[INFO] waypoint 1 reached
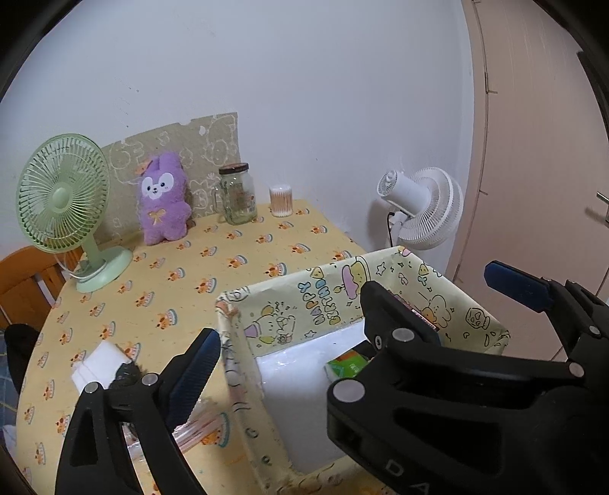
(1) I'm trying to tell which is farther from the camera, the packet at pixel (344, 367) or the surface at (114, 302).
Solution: the surface at (114, 302)
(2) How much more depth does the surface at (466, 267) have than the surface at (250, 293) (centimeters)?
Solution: 86.8 cm
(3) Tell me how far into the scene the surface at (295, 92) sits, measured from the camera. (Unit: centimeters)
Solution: 51.9 cm
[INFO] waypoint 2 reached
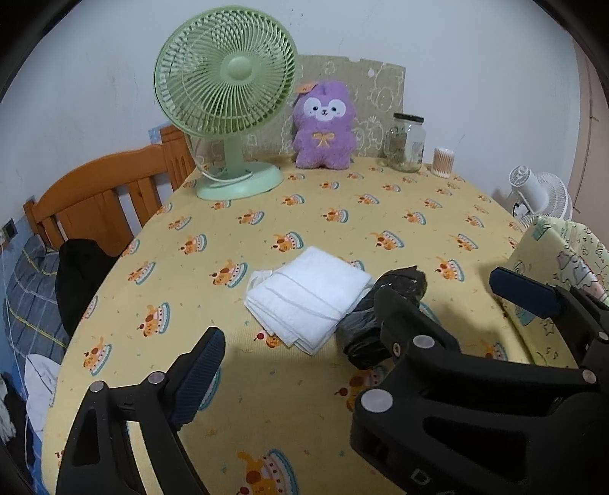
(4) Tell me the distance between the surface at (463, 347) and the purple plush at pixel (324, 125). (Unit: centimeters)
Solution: 45.4 cm
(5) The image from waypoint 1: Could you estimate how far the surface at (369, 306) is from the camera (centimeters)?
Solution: 10.3 cm
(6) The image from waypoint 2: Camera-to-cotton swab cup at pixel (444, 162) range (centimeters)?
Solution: 45.8 cm
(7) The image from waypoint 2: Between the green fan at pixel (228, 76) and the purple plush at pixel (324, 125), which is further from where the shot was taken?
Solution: the purple plush
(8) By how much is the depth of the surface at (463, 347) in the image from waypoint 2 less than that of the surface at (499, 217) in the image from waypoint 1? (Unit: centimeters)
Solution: 63.7 cm
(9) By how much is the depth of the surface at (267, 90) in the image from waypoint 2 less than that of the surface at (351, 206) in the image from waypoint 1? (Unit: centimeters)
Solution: 51.8 cm
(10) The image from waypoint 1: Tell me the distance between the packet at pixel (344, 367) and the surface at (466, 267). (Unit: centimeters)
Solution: 119.8 cm
